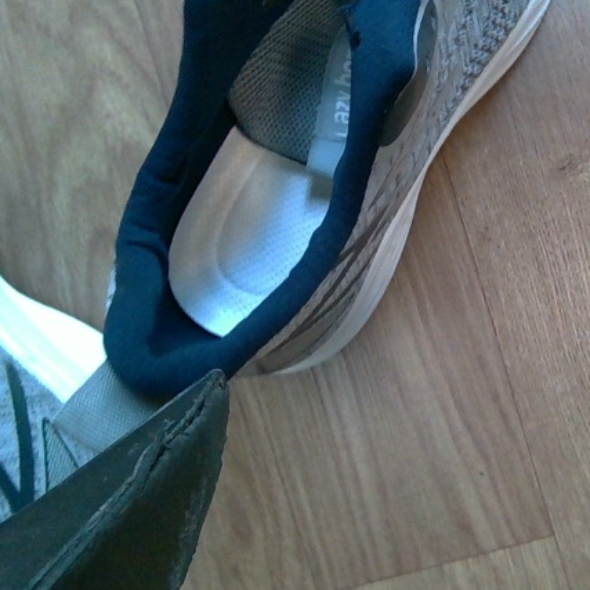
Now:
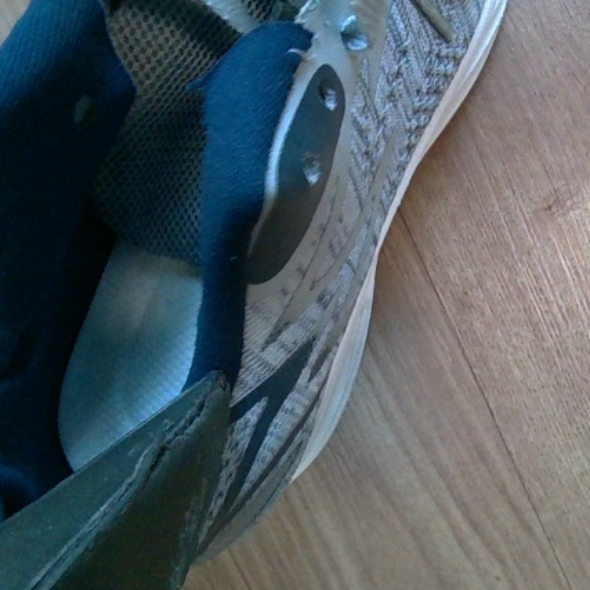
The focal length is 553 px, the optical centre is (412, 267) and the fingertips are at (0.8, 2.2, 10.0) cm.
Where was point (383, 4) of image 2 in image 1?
out of view
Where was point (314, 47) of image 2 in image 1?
out of view
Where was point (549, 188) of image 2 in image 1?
[565, 152]
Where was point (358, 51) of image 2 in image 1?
out of view
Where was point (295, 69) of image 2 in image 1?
out of view
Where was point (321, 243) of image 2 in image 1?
[413, 128]
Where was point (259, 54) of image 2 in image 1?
out of view
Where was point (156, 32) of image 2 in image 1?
out of view
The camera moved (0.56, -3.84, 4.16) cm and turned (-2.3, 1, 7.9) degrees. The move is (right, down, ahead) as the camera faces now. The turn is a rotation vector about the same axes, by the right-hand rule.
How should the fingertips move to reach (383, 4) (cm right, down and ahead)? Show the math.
Match in image 1: out of view, so can't triangulate
Depth ≈ 11.2 cm
Right of the camera = (x - centre x) · depth / focal length = (383 - 412) · 11.2 / 553 = -0.6 cm
Down from the camera = (y - centre y) · depth / focal length = (4 - 267) · 11.2 / 553 = -5.3 cm
Offset = (right, down, depth) - fingertips = (-0.6, -5.3, 11.2) - (0.8, 2.2, 10.0) = (-1.4, -7.5, 1.2) cm
Is that point where the fingertips would close? no
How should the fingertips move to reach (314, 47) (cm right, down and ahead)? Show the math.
Match in image 1: out of view, so can't triangulate
Depth ≈ 9.3 cm
Right of the camera = (x - centre x) · depth / focal length = (314 - 412) · 9.3 / 553 = -1.6 cm
Down from the camera = (y - centre y) · depth / focal length = (47 - 267) · 9.3 / 553 = -3.7 cm
Offset = (right, down, depth) - fingertips = (-1.6, -3.7, 9.3) - (0.8, 2.2, 10.0) = (-2.4, -5.9, -0.7) cm
Is that point where the fingertips would close? no
